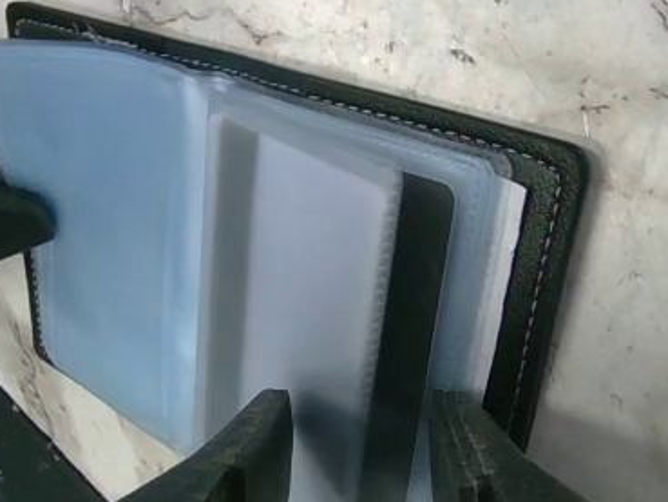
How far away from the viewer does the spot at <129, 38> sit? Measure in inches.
I'd say 7.4 inches.

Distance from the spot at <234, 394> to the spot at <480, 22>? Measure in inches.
It's about 3.8 inches.

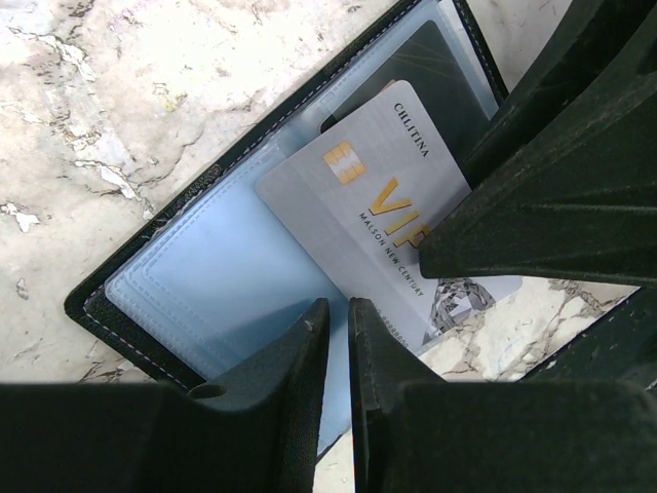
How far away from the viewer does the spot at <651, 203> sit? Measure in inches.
I'd say 4.2 inches.

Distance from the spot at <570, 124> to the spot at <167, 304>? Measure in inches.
It's about 4.7 inches.

